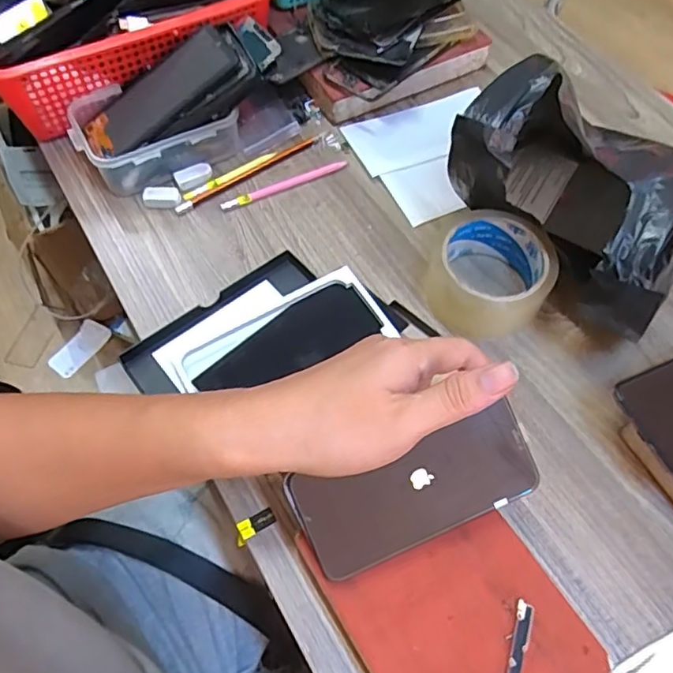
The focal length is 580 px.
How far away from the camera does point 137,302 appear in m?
0.485

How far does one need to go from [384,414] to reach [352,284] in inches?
7.13

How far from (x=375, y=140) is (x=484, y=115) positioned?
0.201 metres

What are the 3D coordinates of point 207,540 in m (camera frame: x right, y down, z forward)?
(-0.119, 0.188, 0.543)

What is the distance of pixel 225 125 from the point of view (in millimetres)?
523

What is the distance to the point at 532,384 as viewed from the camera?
0.447 meters

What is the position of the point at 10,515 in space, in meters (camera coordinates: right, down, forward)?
(-0.194, 0.106, 0.353)

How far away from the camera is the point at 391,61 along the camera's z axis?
1.807 ft

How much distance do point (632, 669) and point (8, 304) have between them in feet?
4.635

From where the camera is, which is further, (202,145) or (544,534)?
(202,145)

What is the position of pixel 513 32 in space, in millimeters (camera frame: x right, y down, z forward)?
(206, -354, 660)

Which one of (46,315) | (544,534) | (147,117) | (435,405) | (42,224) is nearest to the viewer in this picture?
(435,405)

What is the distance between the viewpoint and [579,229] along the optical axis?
496 mm

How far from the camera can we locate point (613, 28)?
1960mm

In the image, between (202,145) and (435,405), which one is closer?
(435,405)

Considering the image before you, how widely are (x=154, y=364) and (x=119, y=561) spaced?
0.191 metres

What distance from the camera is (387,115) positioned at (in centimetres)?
59.9

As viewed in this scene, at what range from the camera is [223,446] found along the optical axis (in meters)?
0.311

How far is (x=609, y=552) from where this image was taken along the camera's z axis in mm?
386

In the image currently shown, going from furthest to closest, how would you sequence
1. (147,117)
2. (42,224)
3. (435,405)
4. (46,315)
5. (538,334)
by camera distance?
(46,315) → (42,224) → (147,117) → (538,334) → (435,405)

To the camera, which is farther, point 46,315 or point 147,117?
point 46,315

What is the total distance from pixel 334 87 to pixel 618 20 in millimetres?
1901

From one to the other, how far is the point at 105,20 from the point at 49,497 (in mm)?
408
